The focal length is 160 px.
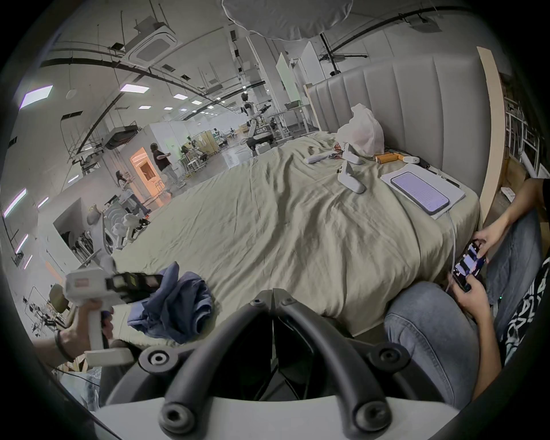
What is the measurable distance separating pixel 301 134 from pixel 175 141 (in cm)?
570.7

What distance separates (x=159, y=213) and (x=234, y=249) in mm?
985

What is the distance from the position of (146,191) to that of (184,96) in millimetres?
4587

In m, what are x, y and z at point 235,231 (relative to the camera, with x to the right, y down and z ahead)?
(-0.111, 0.032, 0.449)

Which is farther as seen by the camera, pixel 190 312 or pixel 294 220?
pixel 294 220

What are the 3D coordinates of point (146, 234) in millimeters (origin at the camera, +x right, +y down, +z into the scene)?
(-785, 86, 790)

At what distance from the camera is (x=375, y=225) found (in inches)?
11.26

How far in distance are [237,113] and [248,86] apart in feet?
4.545

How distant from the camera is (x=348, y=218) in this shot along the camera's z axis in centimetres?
33.0

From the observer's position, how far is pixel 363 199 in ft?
1.176

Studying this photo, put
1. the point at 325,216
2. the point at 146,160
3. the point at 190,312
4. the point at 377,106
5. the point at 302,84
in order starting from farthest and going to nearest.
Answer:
the point at 146,160 > the point at 302,84 > the point at 377,106 > the point at 325,216 > the point at 190,312

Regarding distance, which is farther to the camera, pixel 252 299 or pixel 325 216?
pixel 325 216

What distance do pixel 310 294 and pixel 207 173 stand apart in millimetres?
4698

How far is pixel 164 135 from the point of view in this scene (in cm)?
538.4

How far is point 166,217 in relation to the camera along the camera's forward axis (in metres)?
0.841

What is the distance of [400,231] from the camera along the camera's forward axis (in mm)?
248

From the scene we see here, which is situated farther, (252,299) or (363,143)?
(363,143)

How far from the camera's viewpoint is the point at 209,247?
43.4 centimetres

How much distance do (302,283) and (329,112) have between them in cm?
97.1

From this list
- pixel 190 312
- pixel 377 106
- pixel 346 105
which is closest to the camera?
pixel 190 312

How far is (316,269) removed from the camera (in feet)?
0.874

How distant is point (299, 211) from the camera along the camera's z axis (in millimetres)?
412

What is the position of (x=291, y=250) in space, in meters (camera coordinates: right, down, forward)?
(0.032, 0.060, 0.322)
